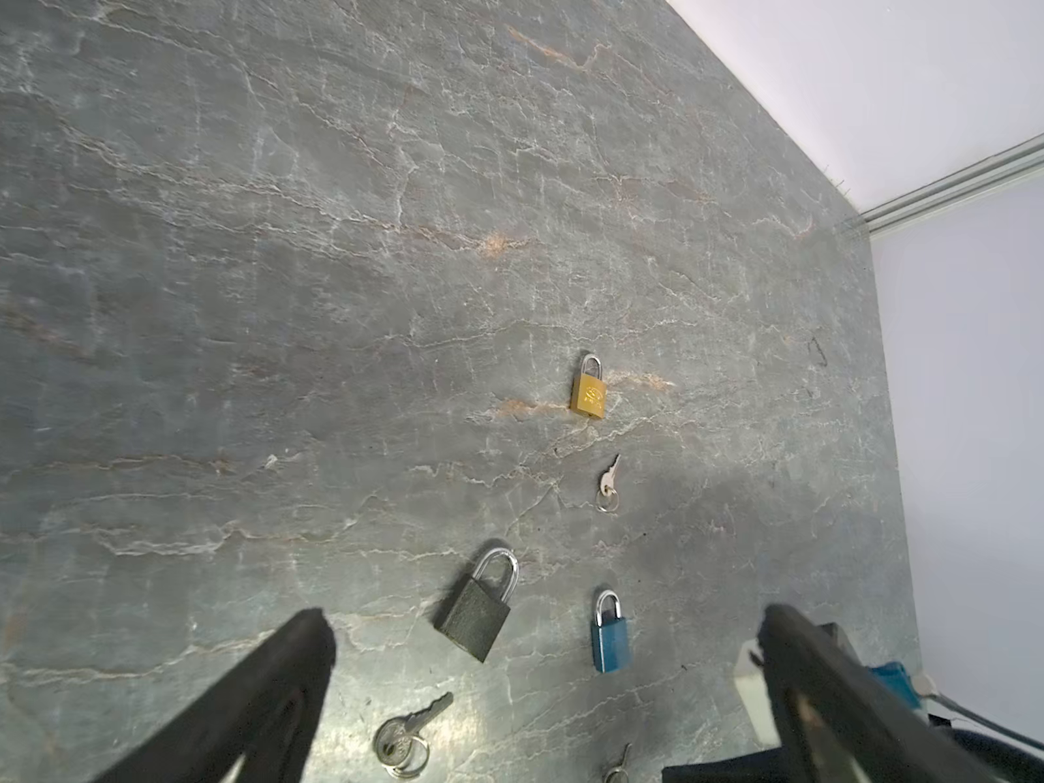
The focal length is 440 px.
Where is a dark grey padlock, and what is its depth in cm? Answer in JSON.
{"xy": [478, 613], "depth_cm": 22.7}
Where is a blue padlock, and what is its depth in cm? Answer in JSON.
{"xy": [609, 634], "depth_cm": 27.7}
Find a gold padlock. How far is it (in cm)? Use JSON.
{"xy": [591, 389], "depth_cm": 30.2}
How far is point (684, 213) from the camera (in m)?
0.424
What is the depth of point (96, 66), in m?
0.185
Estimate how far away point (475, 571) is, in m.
0.239
